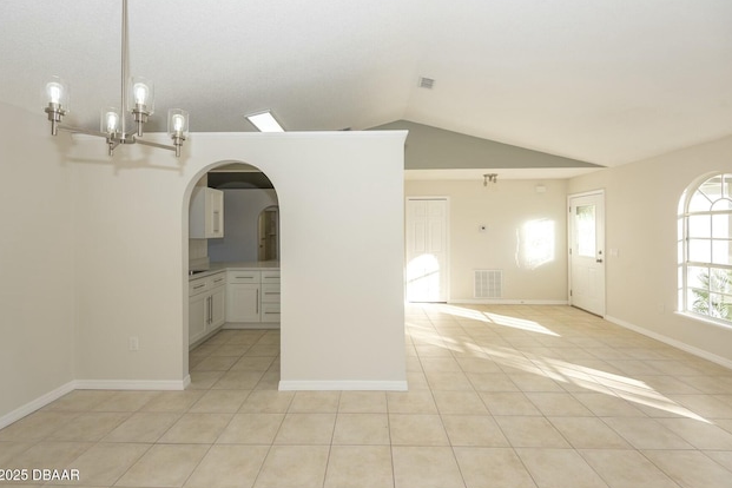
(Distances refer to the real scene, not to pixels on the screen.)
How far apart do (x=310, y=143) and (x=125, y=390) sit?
2830mm

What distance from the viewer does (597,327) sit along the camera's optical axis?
217 inches

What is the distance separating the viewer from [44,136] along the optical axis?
3.01m

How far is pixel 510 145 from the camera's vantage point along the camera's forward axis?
6.04 m

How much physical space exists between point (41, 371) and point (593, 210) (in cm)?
755

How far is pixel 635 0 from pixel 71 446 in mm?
4702

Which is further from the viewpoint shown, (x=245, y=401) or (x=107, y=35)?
(x=245, y=401)

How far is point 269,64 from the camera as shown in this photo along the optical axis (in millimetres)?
3117

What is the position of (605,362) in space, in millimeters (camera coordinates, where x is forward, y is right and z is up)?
(4045, 2621, -1298)

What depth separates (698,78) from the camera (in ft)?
9.89

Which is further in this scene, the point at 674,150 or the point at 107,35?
the point at 674,150

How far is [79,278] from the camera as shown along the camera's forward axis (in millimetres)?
3313

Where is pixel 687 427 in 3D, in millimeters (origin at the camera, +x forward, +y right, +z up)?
(2704, 2352, -1340)

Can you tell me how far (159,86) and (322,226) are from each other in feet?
5.75

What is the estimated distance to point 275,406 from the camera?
3.05 m

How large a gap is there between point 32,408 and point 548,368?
15.4 feet

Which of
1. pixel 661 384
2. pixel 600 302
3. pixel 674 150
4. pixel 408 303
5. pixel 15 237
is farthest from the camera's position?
pixel 408 303

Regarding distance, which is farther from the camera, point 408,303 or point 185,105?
point 408,303

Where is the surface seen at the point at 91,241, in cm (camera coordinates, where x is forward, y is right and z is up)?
(332, -251, 3)

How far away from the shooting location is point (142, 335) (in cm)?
335

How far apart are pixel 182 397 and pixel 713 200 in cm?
595

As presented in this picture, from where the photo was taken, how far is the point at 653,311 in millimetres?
4905

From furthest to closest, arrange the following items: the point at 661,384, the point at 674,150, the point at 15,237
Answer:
the point at 674,150 → the point at 661,384 → the point at 15,237
